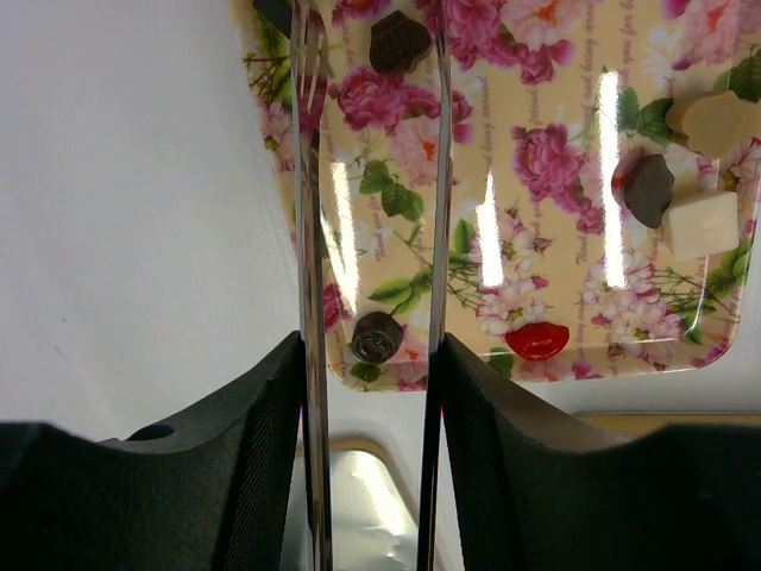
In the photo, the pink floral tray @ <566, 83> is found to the right of the gripper.
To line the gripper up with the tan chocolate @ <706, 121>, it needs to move fourteen centimetres to the right.
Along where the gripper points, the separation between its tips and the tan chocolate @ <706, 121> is nine centimetres.
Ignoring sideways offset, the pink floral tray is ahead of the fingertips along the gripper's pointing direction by eleven centimetres.
